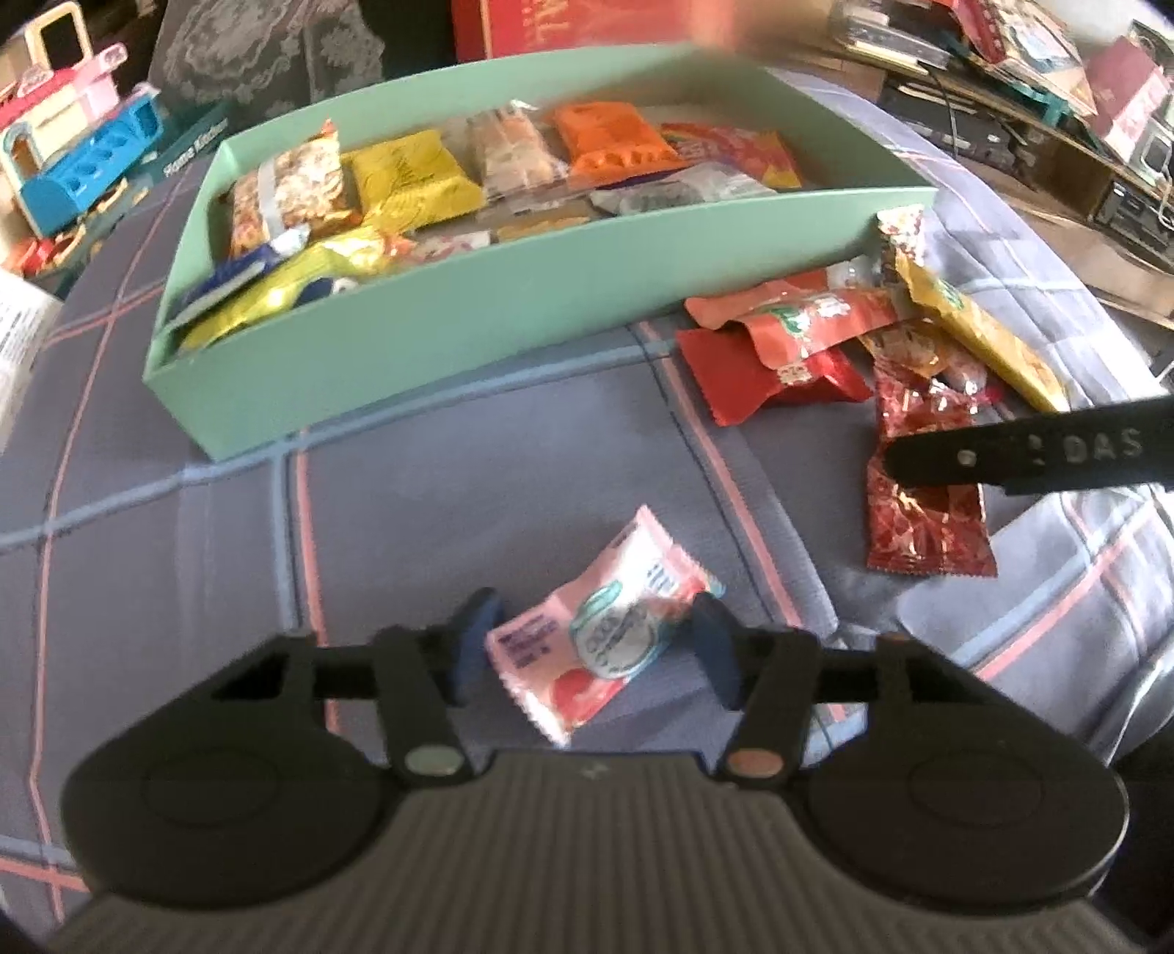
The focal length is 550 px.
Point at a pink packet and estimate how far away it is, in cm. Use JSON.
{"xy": [572, 650], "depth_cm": 14.0}
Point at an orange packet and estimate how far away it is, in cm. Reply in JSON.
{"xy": [613, 144], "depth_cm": 27.9}
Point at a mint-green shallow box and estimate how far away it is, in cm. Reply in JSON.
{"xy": [422, 326], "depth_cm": 19.1}
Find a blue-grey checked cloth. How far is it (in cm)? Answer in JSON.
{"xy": [148, 561], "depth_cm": 17.0}
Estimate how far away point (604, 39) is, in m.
0.51
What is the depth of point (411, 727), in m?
0.07
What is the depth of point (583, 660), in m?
0.14
